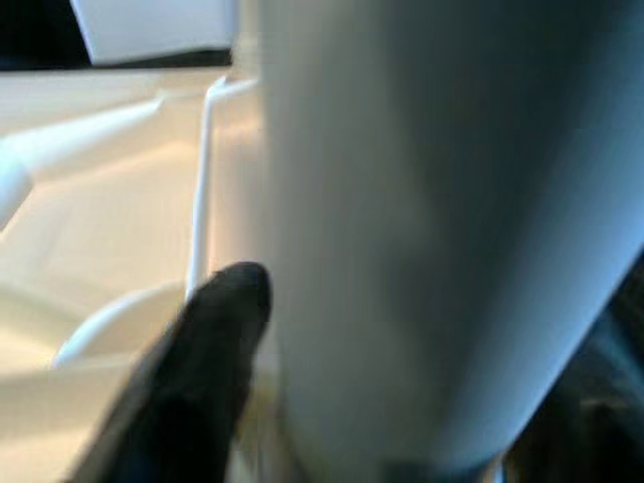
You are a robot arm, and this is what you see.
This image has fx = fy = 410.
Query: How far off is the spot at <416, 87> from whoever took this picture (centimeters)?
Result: Roughly 4.0 cm.
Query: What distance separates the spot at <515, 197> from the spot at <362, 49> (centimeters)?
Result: About 2.4 cm apart.
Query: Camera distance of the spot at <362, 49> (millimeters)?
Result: Somewhere near 43 mm.
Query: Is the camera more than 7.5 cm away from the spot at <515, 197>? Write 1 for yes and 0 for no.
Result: 0
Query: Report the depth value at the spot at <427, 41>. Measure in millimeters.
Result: Depth: 40 mm.
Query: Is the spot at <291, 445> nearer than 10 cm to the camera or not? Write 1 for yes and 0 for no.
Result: 1
